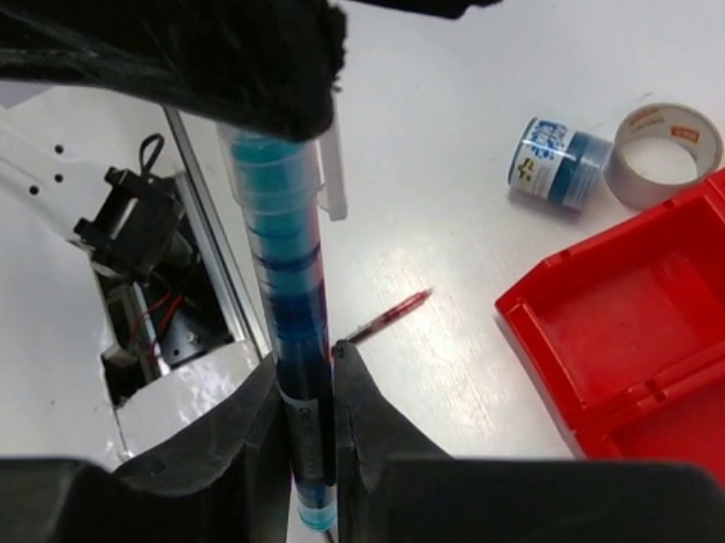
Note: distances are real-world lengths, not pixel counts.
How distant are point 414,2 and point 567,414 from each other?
1.484 ft

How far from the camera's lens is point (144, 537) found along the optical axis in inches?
1.48

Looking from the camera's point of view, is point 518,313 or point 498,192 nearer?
point 518,313

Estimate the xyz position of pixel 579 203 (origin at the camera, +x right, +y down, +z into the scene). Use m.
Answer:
(0.188, -0.059, 0.529)

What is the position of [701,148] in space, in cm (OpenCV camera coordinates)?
(30.1, -10.9, 54.2)

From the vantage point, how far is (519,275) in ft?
1.79

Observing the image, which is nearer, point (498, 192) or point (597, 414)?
point (597, 414)

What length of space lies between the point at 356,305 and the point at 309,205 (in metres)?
0.47

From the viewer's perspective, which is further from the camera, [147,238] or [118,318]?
[118,318]

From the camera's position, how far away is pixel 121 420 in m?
0.55

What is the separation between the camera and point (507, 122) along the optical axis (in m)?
0.60

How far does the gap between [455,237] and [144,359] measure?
0.32m

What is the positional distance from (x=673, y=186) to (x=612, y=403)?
19.8 cm

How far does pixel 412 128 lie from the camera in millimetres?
616

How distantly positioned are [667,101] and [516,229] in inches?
7.72

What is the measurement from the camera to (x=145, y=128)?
66.5 centimetres

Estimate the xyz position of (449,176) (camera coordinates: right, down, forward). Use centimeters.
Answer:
(8.4, -9.3, 59.1)

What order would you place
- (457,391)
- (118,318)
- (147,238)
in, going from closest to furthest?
(147,238) < (457,391) < (118,318)

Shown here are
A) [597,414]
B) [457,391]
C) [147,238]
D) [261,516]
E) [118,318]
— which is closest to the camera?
[261,516]

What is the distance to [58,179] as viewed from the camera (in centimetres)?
43.6

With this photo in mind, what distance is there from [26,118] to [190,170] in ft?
0.77

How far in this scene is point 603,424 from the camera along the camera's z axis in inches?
17.35

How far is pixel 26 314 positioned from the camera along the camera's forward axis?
60.8 cm
